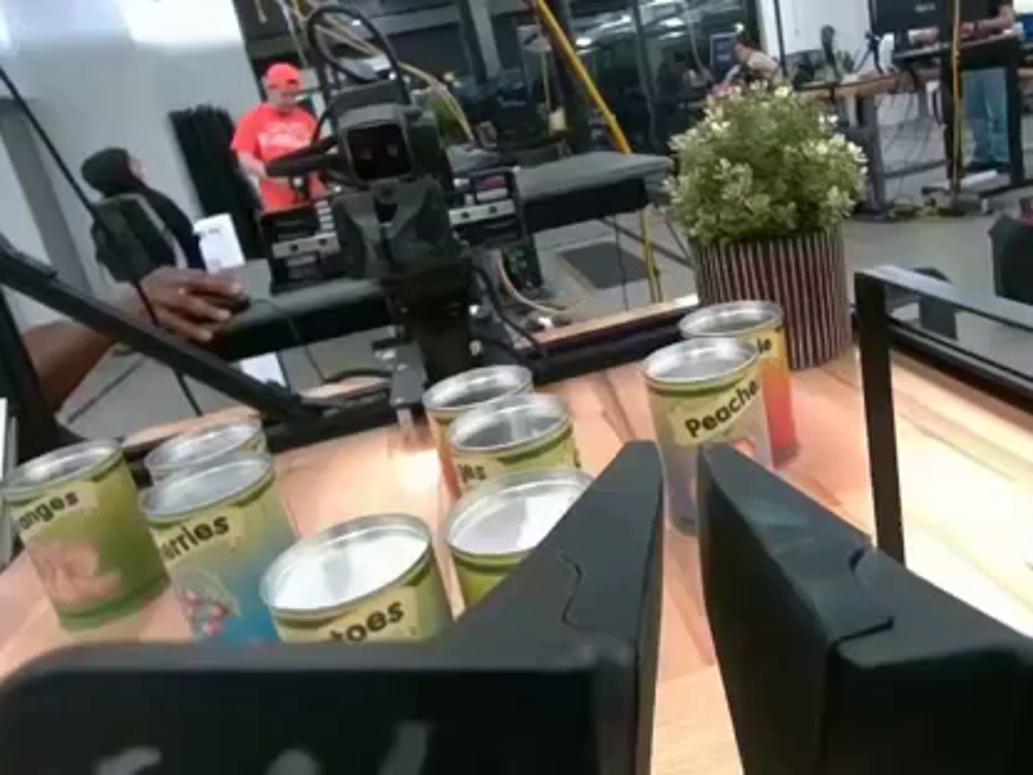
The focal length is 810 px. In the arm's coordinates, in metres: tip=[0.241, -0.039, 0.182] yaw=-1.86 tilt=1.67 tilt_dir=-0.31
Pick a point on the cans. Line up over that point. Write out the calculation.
Cans: pixel (520, 440)
Spot straight below the gripper: below the image
Error right in the image ≈ -0.075 m
Error up in the image ≈ 0.277 m
Image right, in the arm's axes = (cos(yaw), sin(yaw)) = (cos(-1.86), sin(-1.86)) = (-0.285, -0.958)
Image up, in the arm's axes = (-sin(yaw), cos(yaw)) = (0.958, -0.285)
Move = error right × image right + error up × image up = -0.075 × (-0.285, -0.958) + 0.277 × (0.958, -0.285) = (0.287, -0.007) m
Target = tip + move = (0.241, -0.039) + (0.287, -0.007) = (0.528, -0.046) m
Length of the move = √(0.287² + (-0.007)²) = 0.287 m
Lined up to begin with (within 0.02 m)? 0.287 ≥ 0.02, so no
